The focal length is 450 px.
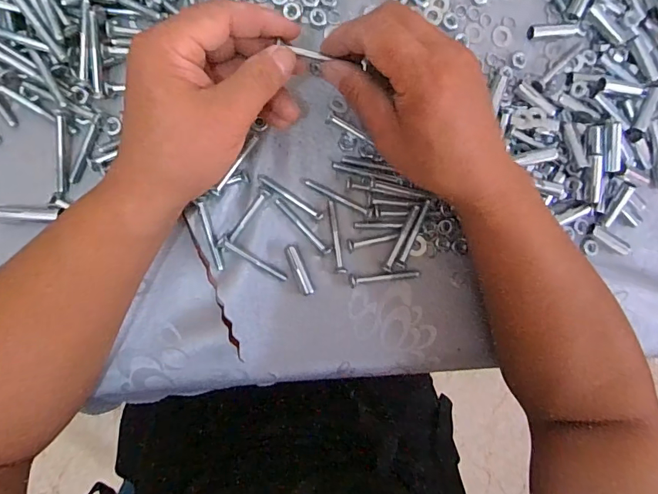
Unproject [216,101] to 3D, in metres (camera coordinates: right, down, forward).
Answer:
(-0.060, -0.079, 0.250)

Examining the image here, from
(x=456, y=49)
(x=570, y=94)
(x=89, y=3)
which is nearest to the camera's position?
(x=456, y=49)

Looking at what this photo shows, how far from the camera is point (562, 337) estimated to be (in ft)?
0.98

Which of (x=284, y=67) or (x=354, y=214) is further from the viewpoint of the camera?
(x=354, y=214)

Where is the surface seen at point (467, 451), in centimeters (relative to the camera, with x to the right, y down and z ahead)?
(35.4, 51.9, 111.8)

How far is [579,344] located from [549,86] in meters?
0.20

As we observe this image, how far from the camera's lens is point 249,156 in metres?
0.34

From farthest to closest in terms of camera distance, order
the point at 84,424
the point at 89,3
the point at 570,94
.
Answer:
the point at 84,424
the point at 570,94
the point at 89,3

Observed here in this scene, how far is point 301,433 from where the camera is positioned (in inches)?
22.13

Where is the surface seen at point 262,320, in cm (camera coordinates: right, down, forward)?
(-5.0, 5.6, 34.7)

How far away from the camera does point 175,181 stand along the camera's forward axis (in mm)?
261

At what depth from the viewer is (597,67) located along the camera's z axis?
0.36 metres

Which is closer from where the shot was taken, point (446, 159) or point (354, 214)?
point (446, 159)

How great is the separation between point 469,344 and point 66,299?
0.937ft

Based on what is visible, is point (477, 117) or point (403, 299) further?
point (403, 299)

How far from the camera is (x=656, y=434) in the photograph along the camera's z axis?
298 mm

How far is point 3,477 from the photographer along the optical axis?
0.987 ft

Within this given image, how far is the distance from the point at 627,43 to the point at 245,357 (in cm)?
39.7

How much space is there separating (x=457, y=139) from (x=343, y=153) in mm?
111

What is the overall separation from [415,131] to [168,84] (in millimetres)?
136

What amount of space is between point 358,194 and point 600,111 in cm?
21.4

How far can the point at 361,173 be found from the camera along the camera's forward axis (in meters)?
0.34

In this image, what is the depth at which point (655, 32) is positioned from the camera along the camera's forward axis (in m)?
0.36
